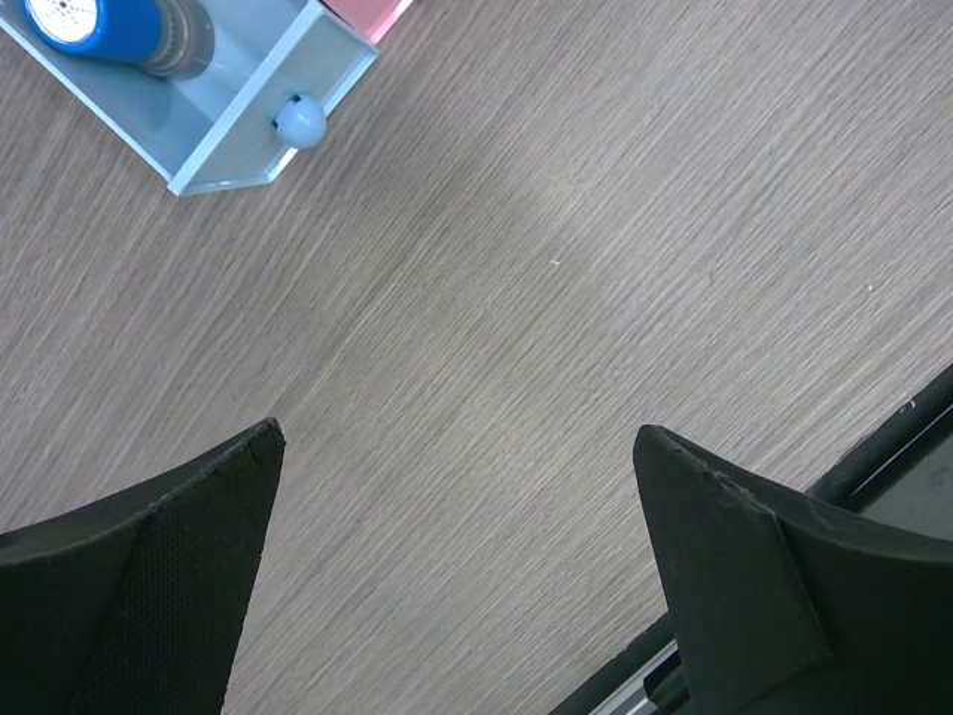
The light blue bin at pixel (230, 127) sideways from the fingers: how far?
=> Left by 7.2 cm
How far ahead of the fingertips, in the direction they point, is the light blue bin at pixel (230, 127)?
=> Approx. 8.8 cm
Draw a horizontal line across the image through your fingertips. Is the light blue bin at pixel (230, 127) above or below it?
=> Above
